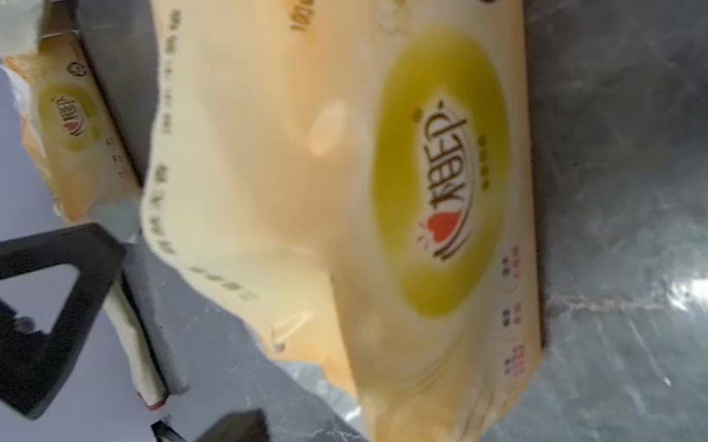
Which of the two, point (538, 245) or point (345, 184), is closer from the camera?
point (345, 184)

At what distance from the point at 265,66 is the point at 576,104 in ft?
0.18

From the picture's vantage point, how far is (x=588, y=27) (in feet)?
0.30

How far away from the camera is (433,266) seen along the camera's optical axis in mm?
102

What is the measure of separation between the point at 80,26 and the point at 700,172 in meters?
0.42

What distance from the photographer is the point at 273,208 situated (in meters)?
0.10

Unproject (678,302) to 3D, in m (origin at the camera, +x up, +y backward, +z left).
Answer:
(-0.015, -0.097, -0.058)

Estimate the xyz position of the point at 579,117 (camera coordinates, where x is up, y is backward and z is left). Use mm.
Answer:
(18, -102, -42)

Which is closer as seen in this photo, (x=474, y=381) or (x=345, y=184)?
(x=345, y=184)

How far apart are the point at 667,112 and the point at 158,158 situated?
90 millimetres

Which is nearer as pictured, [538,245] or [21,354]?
[538,245]

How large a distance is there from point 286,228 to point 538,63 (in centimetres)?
5.4

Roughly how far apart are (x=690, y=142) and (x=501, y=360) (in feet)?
0.19

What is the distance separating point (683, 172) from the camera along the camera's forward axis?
0.09m

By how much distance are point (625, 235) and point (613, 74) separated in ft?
0.10

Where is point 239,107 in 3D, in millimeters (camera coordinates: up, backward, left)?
(18, -101, 18)

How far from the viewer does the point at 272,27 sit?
0.09 m

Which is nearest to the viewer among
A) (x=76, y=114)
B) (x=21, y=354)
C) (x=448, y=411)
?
(x=448, y=411)

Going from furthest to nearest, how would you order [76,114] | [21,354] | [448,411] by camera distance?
[76,114] > [21,354] > [448,411]

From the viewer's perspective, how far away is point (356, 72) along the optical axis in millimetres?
87

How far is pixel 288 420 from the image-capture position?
1.065 feet

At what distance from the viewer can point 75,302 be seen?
0.23 m

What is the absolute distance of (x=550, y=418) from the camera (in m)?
0.14
